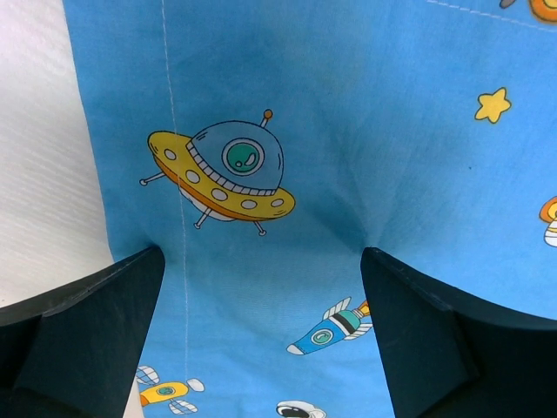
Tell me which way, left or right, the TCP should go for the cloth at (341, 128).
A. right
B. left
A
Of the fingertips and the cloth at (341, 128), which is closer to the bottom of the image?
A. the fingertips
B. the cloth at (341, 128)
A
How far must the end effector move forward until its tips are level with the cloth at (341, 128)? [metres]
0.015 metres.
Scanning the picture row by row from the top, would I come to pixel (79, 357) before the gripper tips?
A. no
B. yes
A
